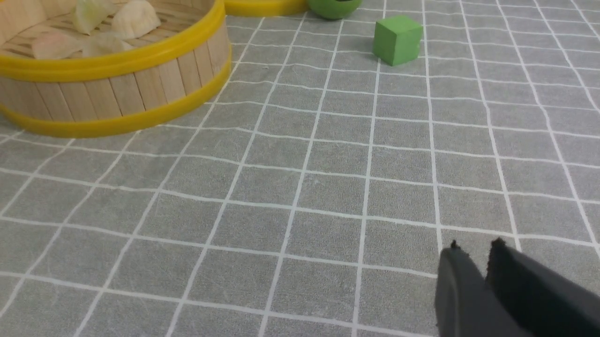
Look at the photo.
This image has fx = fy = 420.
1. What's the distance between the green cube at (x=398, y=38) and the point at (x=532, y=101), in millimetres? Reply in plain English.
Straight-line distance, the green cube at (x=398, y=38) to the point at (x=532, y=101): 136 millimetres.
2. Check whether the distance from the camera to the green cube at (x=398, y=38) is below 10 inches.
No
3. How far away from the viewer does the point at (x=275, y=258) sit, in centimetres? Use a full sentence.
The estimated depth of the point at (x=275, y=258) from the camera is 26.2 centimetres.
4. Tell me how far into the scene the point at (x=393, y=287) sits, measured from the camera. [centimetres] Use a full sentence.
The distance from the camera to the point at (x=393, y=287) is 24.5 centimetres.
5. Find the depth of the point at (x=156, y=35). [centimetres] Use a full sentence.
The camera sees the point at (x=156, y=35) at a depth of 42.8 centimetres.
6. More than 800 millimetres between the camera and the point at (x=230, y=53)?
No
